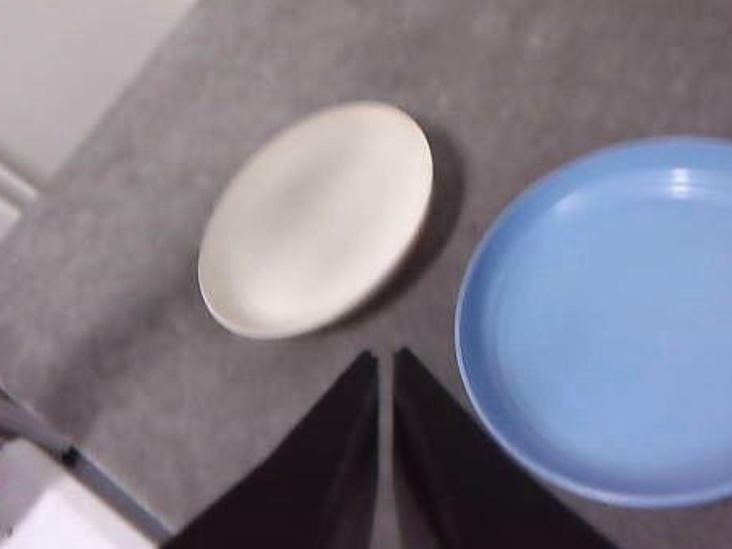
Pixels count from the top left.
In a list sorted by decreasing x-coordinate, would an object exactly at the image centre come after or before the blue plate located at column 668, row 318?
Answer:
after
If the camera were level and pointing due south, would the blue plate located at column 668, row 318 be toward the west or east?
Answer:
west
